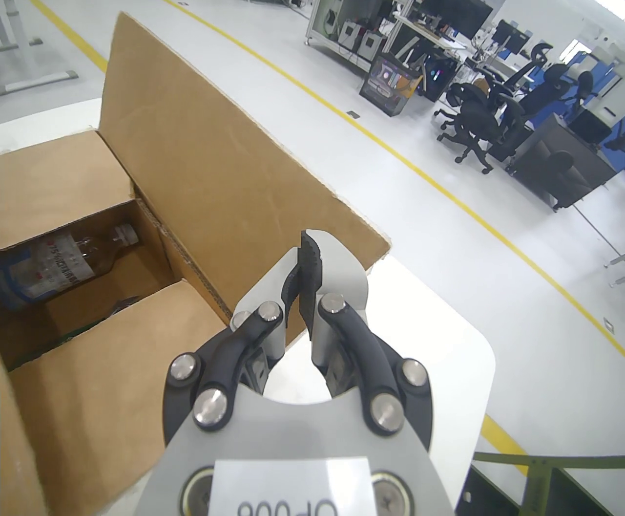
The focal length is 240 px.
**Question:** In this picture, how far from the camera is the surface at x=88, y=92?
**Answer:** Approximately 138.0 cm.

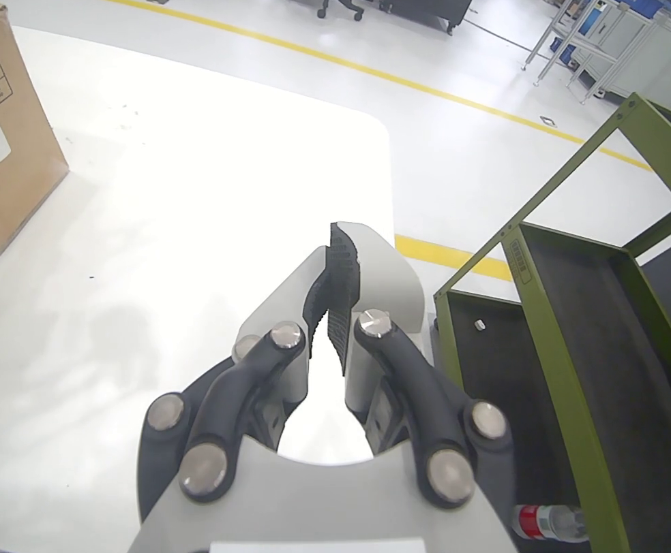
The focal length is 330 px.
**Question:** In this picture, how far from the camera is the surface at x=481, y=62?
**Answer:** Approximately 263.0 cm.

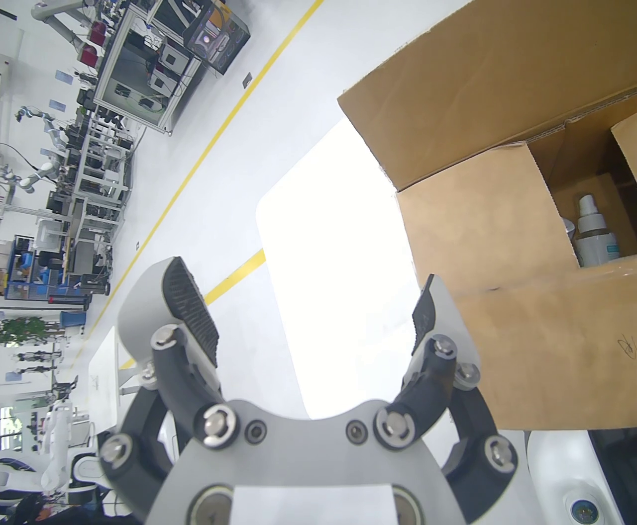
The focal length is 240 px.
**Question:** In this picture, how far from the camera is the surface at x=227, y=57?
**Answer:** Approximately 220.9 cm.

